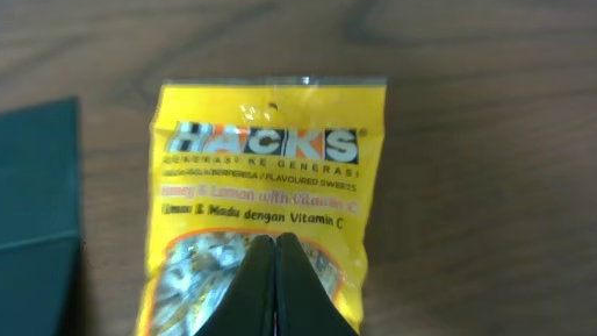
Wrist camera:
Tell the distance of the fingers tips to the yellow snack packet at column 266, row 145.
8.0cm
